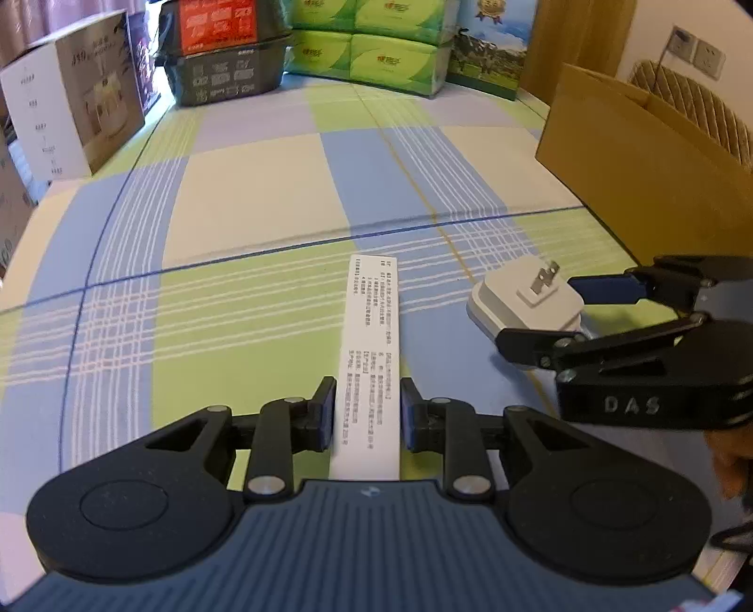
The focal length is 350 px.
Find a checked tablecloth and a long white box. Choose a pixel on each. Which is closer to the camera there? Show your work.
Checked tablecloth: pixel (263, 198), depth ≈ 27.9 cm
Long white box: pixel (370, 348), depth ≈ 14.8 cm
Comparison: 14.8 < 27.9
Closer: long white box
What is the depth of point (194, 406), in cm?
16.8
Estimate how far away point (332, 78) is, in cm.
48.4
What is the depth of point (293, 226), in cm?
26.0
